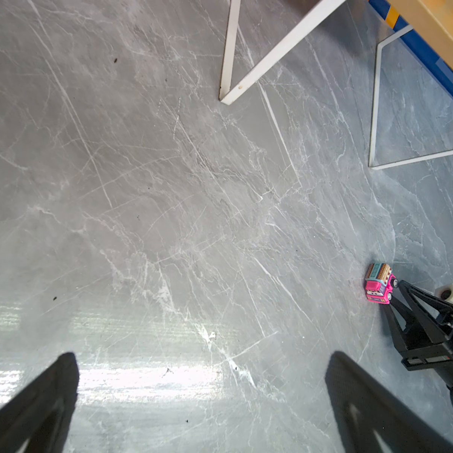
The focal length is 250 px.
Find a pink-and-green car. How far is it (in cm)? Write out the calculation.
Pixel: (381, 282)
Opposite edges: (376, 302), (385, 263)
Span in the image = sqrt((385 - 376)^2 + (302 - 263)^2) = 40 px
Real span: about 5.8 cm
Distance = focal length * real span / span in the image = 250 * 5.8 / 40 = 36.2 cm
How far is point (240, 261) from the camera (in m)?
0.28
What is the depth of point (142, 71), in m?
0.24
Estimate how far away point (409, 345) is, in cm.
37.0
